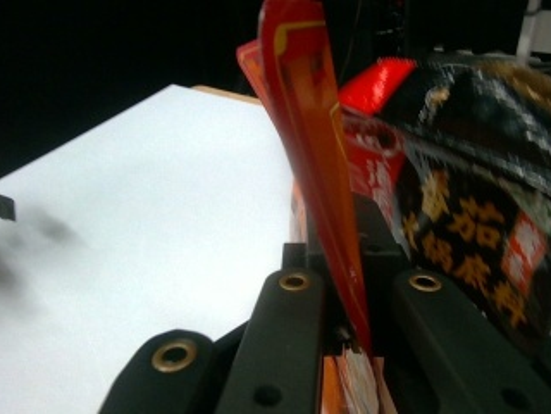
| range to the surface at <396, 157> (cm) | 18.7 |
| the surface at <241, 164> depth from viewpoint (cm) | 51.6 |
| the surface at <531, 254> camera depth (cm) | 12.8 |
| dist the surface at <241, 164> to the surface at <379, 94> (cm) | 35.6 |
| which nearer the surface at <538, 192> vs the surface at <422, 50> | surface at <538, 192> |
